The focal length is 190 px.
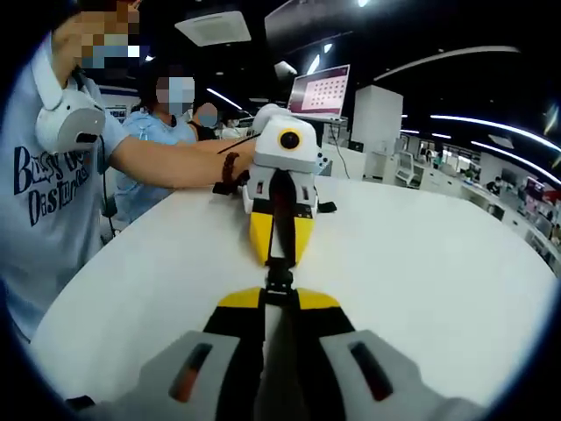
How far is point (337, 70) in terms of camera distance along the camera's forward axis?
53.5cm

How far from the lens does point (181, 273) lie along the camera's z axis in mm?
135

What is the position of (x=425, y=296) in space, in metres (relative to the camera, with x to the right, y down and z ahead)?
(0.133, 0.079, 0.115)

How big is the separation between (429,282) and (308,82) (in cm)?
83.3

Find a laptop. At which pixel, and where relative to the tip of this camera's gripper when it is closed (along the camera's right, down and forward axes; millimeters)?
(320, 91), offset (150, -525, 488)

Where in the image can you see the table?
[438, 254]

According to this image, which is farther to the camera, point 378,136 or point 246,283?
point 378,136

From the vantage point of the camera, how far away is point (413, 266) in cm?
15.8

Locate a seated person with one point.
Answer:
(171, 118)

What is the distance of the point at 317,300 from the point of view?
3.80 inches

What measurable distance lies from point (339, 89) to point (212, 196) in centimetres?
57.2

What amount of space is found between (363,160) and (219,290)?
6.352 ft

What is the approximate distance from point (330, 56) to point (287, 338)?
163.04 inches

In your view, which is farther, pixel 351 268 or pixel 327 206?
pixel 327 206

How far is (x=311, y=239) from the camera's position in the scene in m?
0.203

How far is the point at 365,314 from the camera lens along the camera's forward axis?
0.110 m

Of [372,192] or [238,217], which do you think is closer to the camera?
[238,217]

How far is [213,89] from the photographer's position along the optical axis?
431.4 centimetres

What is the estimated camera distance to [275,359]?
0.080 meters

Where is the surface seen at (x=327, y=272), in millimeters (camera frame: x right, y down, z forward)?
(42, 55, 154)
